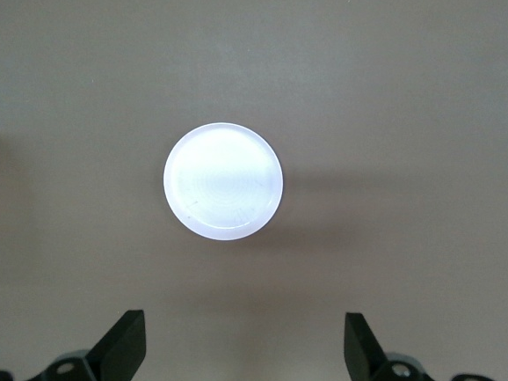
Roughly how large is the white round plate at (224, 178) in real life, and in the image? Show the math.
True size ≈ 18.5 cm
Opposite edges: (163, 181), (282, 181)
Apparent size = 282 - 163 = 119 px
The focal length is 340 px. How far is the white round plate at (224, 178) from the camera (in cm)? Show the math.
Depth = focal length * true size / apparent size = 340 * 18.5 / 119 = 52.9 cm
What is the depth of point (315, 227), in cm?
55.6
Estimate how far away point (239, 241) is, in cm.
56.3
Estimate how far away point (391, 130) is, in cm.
52.4
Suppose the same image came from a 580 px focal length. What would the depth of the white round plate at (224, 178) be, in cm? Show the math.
Depth = focal length * true size / apparent size = 580 * 18.5 / 119 = 90.2 cm
